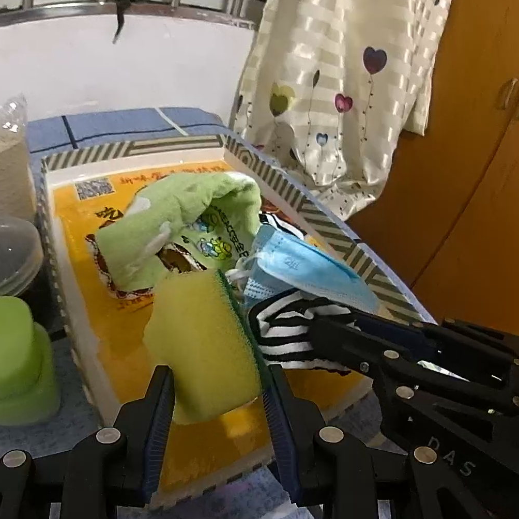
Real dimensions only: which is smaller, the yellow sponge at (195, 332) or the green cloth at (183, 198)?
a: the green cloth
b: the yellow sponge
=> b
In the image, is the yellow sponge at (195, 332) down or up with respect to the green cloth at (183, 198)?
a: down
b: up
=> a
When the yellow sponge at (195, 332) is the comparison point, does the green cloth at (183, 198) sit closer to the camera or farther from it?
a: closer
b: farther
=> b
